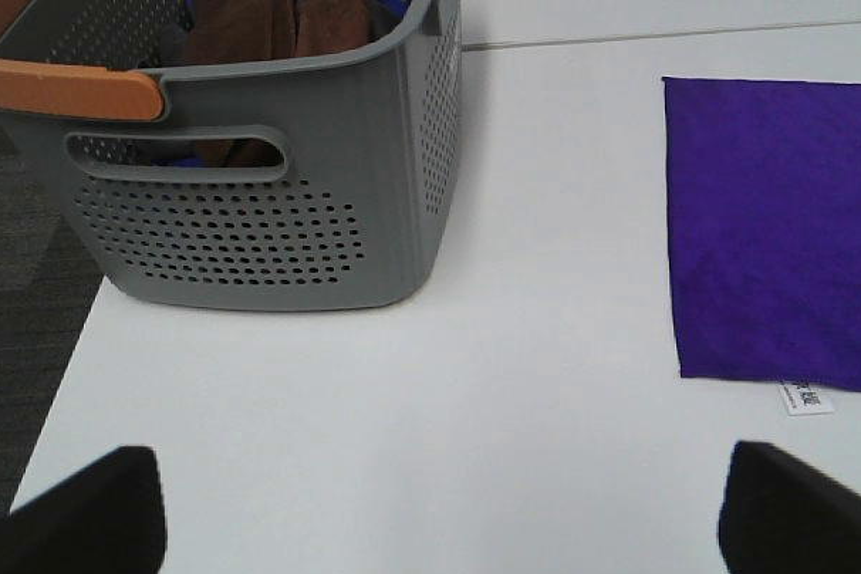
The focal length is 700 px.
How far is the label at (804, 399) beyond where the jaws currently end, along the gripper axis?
26.0 centimetres
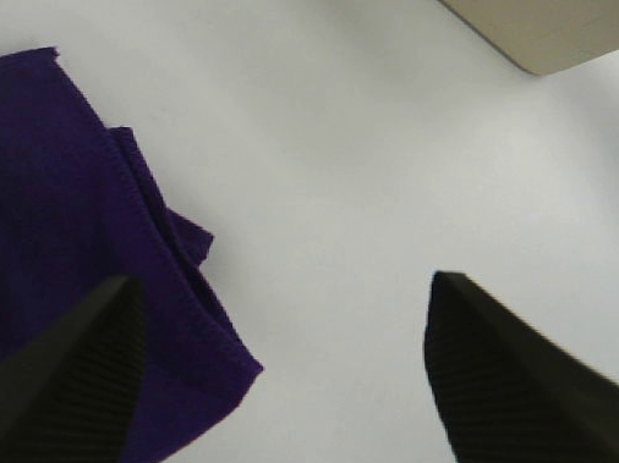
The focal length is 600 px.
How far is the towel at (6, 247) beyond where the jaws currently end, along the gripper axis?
8.0 centimetres
